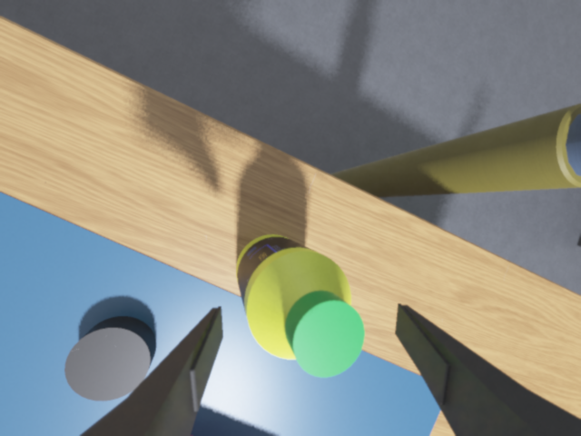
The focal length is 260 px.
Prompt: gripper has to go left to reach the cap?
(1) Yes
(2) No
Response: 1

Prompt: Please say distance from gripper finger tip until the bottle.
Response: 0.019 m

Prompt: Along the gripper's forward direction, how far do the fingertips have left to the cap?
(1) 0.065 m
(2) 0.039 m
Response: 2

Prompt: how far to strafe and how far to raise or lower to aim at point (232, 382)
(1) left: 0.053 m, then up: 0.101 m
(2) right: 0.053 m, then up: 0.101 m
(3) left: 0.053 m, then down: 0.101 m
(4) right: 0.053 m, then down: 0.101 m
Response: 3

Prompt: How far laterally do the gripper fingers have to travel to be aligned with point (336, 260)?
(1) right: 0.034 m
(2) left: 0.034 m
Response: 1

